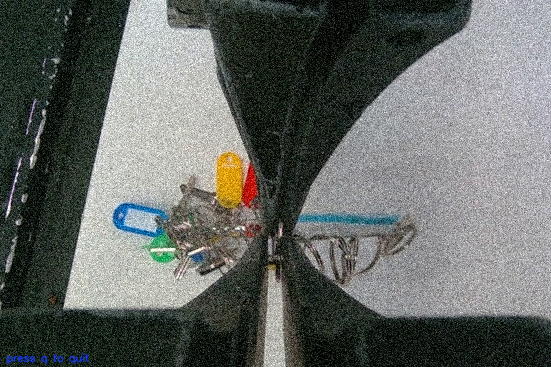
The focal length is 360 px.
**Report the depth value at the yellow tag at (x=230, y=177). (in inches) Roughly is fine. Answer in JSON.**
{"value_in": 12}

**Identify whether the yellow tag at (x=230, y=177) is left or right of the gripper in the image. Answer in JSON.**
{"value": "left"}

